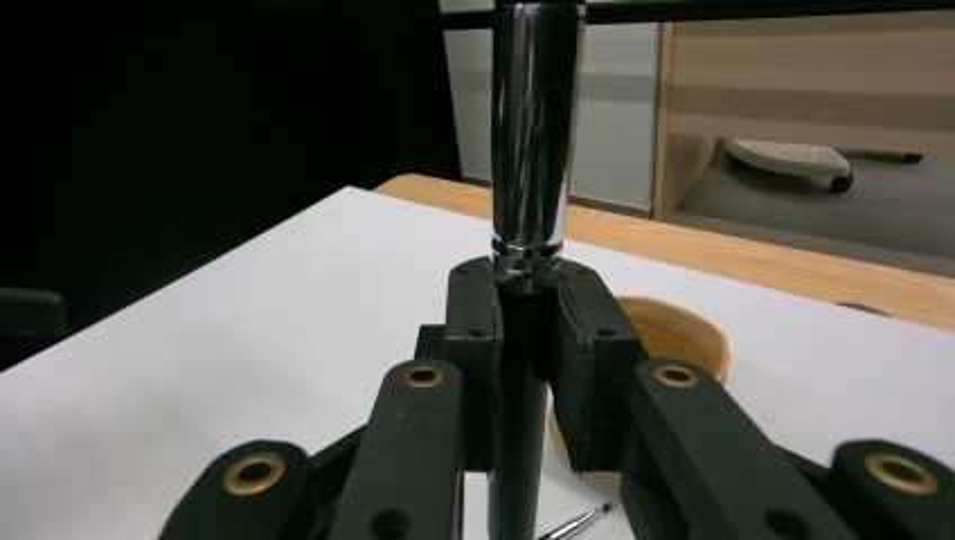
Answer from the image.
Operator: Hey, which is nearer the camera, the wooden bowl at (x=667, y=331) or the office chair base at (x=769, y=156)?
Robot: Comparing the wooden bowl at (x=667, y=331) and the office chair base at (x=769, y=156), the smaller distance from the camera belongs to the wooden bowl.
